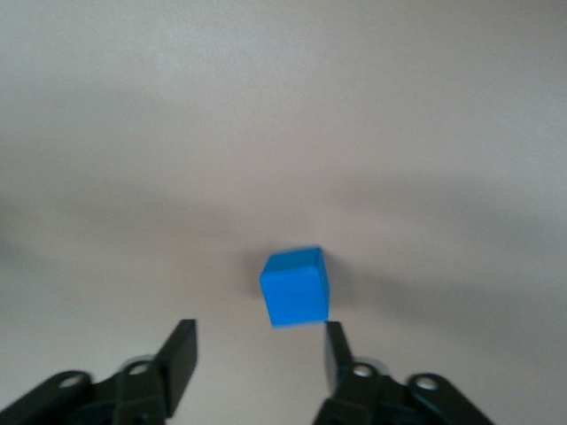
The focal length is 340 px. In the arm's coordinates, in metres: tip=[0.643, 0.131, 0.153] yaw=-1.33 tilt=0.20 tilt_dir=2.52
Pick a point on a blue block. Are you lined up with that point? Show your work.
Blue block: pixel (296, 285)
Going straight down, the gripper lands at: (289, 263)
Gap right in the image ≈ 0.007 m
Gap up in the image ≈ -0.014 m
Image right, in the arm's axes = (cos(yaw), sin(yaw)) = (cos(-1.33), sin(-1.33)) = (0.238, -0.971)
Image up, in the arm's axes = (-sin(yaw), cos(yaw)) = (0.971, 0.238)
Move = gap right * image right + gap up * image up = 0.007 * (0.238, -0.971) + (-0.014) * (0.971, 0.238) = (-0.012, -0.010) m
New position = tip + move = (0.643, 0.131) + (-0.012, -0.010) = (0.631, 0.121) m
Length of the move = sqrt((-0.012)^2 + (-0.010)^2) = 0.016 m
Lined up (within 0.02 m)? 0.016 < 0.02, so yes
